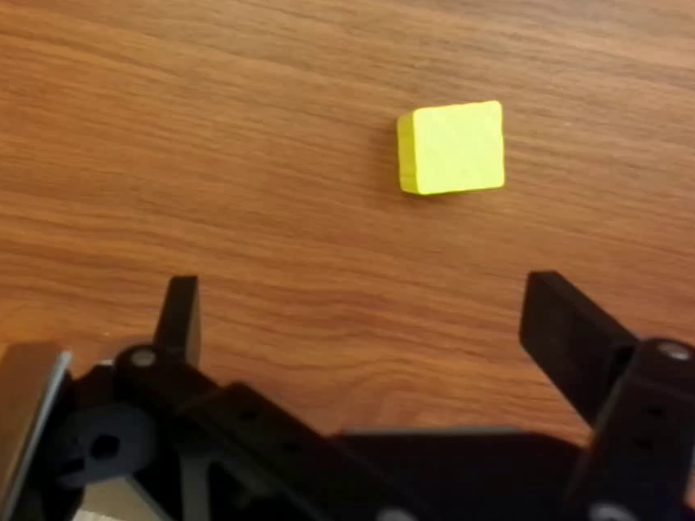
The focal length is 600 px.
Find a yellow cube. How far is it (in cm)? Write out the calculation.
Pixel: (451, 148)
Opposite edges: (447, 105), (455, 192)
Apparent span = √((455 - 447)² + (192 - 105)²) = 87 px
Actual span ≈ 3.0 cm
Distance from the camera = focal length × actual span / apparent span = 600 × 3.0 / 87 = 20.7 cm
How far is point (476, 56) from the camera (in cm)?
23.7
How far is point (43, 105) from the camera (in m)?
0.250
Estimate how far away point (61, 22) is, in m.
0.246
